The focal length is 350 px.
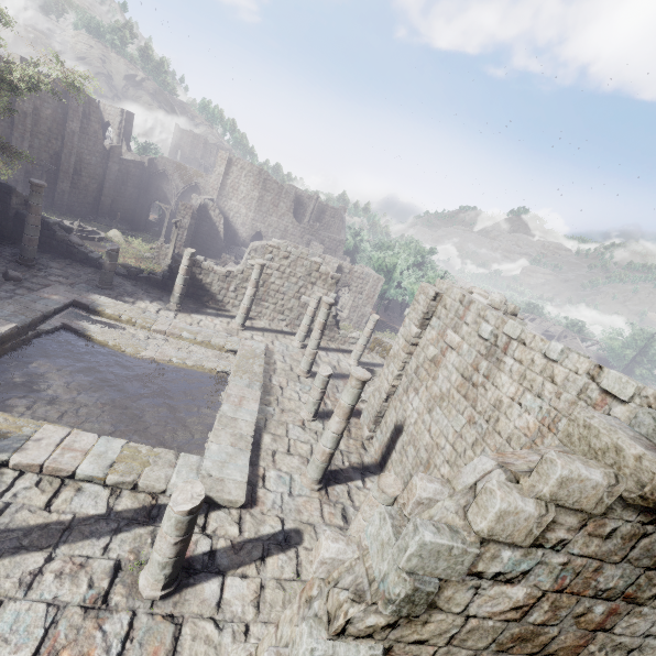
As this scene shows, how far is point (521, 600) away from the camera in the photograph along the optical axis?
2.91 m

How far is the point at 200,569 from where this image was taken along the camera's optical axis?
7285 millimetres

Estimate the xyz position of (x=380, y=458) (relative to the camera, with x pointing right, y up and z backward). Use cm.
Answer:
(197, -489, -1313)

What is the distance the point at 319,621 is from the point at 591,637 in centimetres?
258

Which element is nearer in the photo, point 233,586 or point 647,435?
point 647,435

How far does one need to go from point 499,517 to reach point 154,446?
10033mm

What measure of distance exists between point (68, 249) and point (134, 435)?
14689mm

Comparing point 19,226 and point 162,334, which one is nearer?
point 162,334

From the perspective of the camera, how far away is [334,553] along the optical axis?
312cm

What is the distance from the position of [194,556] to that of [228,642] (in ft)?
5.74

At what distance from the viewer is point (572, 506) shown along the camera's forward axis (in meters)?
2.59

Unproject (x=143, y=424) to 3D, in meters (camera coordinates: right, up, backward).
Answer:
(-5.58, -2.93, -10.78)

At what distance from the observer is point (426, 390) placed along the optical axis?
11.5 meters

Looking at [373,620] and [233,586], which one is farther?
[233,586]

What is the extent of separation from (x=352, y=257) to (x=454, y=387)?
171 feet

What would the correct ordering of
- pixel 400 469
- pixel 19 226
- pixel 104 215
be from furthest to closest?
1. pixel 104 215
2. pixel 19 226
3. pixel 400 469

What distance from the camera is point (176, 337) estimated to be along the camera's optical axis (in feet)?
52.6

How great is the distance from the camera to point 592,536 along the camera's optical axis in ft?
9.03

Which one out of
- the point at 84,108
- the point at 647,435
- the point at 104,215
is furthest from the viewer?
the point at 104,215

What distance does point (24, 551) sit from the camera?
6431mm

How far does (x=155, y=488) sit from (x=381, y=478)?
5391 millimetres

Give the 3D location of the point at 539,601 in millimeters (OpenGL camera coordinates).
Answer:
(1798, -2319, -2941)

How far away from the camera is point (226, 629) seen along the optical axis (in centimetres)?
649
